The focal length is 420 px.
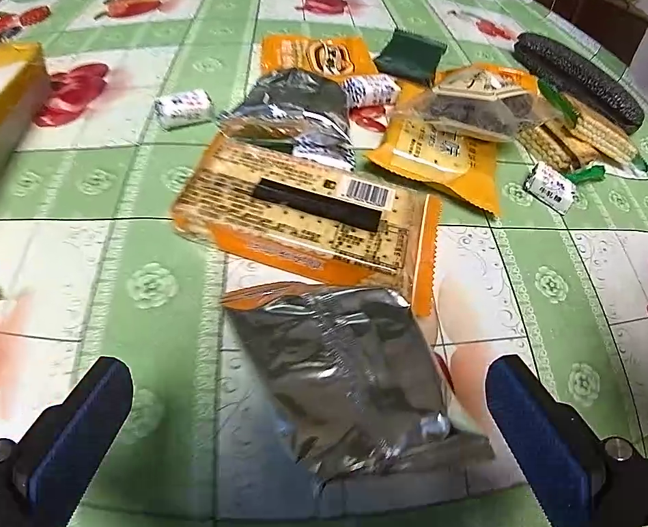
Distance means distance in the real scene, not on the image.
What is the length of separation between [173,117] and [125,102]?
0.193 feet

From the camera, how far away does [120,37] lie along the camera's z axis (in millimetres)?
309

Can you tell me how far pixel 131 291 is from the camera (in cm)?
17.3

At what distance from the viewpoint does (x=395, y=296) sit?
0.527 feet

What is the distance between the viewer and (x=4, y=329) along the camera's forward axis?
15.0 centimetres

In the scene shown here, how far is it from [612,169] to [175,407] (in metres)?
0.353

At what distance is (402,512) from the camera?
5.30 inches

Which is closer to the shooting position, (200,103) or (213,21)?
(200,103)

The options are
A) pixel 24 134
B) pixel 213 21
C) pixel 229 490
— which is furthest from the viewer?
pixel 213 21

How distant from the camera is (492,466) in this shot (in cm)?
14.7

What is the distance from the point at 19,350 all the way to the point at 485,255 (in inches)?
9.07

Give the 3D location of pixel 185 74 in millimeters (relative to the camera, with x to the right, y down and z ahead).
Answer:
(-101, -138, 275)

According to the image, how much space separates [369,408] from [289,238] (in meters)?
0.078

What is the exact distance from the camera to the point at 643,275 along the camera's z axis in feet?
0.719

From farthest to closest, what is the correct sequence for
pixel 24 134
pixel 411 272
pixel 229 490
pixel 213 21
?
pixel 213 21 > pixel 24 134 > pixel 411 272 > pixel 229 490

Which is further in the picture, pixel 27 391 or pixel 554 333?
pixel 554 333

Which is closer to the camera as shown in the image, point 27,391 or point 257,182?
point 27,391

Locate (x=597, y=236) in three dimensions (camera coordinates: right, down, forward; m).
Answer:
(0.180, -0.015, 0.233)

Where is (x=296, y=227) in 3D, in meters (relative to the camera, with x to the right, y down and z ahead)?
(-0.012, -0.015, 0.179)

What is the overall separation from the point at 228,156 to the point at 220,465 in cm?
14.2

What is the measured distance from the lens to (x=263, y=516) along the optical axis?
12.9 cm

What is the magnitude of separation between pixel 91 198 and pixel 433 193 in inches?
7.45

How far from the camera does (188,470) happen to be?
134 millimetres
